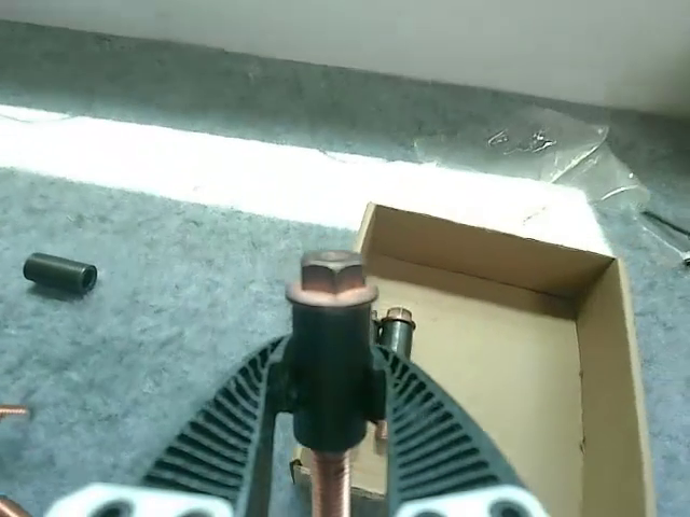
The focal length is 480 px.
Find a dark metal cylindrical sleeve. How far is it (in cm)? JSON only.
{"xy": [60, 274], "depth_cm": 27.9}
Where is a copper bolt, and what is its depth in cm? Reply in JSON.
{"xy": [329, 469], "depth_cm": 12.1}
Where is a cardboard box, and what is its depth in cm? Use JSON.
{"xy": [525, 333], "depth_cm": 30.1}
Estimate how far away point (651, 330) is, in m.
0.32
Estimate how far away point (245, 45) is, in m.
0.45
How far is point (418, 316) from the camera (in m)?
0.30
